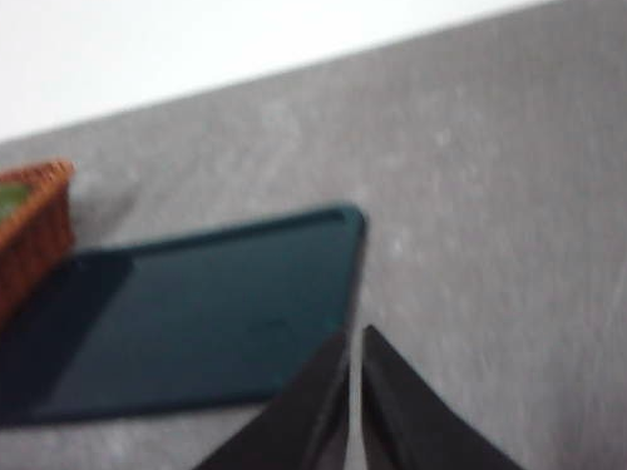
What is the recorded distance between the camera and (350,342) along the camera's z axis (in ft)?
1.021

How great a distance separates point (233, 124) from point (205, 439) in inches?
16.45

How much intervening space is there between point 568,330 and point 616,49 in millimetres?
336

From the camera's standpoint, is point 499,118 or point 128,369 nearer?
point 128,369

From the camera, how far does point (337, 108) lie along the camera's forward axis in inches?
22.89

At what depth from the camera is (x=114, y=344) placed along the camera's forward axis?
0.377 meters

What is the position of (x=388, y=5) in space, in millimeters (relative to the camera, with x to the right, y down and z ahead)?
(90, -279, 672)

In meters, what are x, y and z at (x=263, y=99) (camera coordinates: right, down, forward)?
(-0.059, -0.163, 0.676)

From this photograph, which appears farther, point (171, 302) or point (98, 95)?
point (98, 95)

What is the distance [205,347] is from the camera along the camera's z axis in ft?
1.122

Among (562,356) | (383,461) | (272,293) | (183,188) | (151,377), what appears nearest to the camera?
(383,461)

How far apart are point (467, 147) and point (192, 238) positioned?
0.226m

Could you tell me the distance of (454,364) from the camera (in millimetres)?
274

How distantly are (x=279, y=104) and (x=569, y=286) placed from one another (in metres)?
0.438

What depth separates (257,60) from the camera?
0.749m

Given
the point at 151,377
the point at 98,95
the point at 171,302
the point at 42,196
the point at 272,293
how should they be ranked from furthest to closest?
the point at 98,95
the point at 42,196
the point at 171,302
the point at 272,293
the point at 151,377

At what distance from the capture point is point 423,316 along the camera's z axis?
0.307 m

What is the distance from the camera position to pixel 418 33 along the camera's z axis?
68.5cm

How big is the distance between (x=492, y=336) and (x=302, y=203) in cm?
21.0

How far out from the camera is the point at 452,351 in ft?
0.922

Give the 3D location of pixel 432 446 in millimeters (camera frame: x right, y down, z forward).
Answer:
(16, 28, 76)

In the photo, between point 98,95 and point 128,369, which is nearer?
point 128,369

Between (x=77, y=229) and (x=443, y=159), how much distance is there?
0.347m
